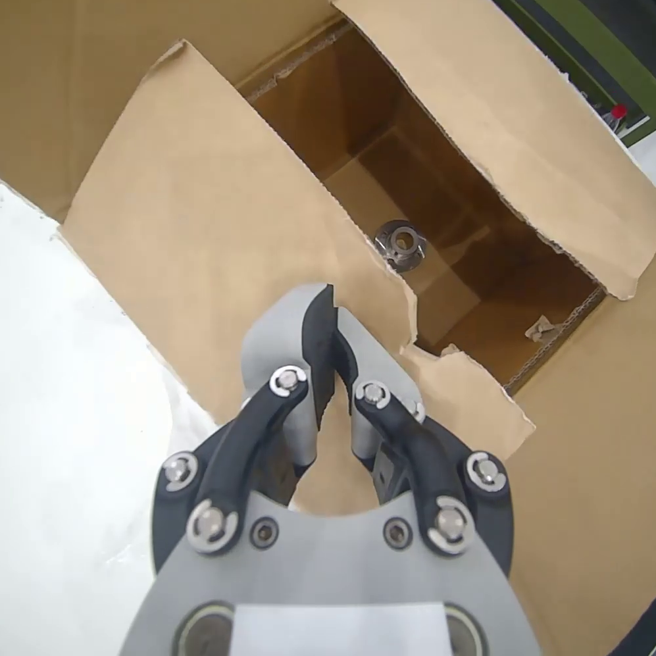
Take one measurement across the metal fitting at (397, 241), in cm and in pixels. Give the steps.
Actual size ≈ 5.8 cm
Edge pixels: (382, 225), (419, 264)
Apparent size = √((419 - 382)² + (264 - 225)²) = 54 px
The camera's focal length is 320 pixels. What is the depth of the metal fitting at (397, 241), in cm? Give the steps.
Distance = focal length · actual size / apparent size = 320 · 5.8 / 54 = 34.4 cm
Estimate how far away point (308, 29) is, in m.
0.18
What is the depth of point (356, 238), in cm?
14.5
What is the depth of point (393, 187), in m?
0.35
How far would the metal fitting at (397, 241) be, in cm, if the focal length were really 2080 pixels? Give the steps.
Distance = focal length · actual size / apparent size = 2080 · 5.8 / 54 = 223.4 cm
